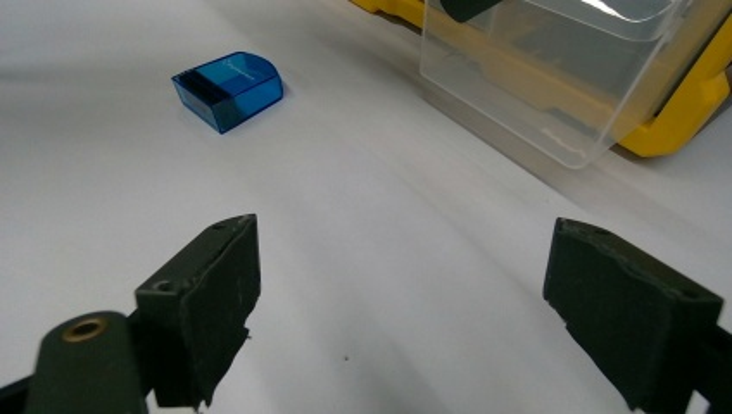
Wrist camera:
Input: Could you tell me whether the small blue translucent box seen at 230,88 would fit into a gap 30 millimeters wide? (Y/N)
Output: N
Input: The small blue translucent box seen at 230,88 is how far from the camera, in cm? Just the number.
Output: 24.7
